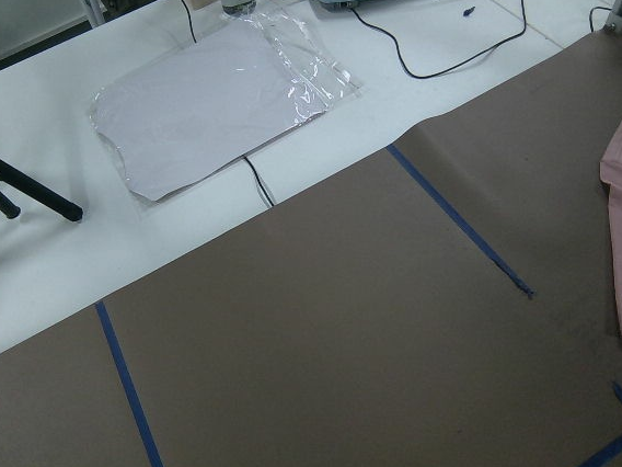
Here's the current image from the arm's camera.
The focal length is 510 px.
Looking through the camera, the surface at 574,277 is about 53.5 cm away.
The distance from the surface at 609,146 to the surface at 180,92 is 66.7 cm.
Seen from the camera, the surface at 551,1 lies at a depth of 93.7 cm.
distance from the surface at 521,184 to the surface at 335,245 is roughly 23.1 cm
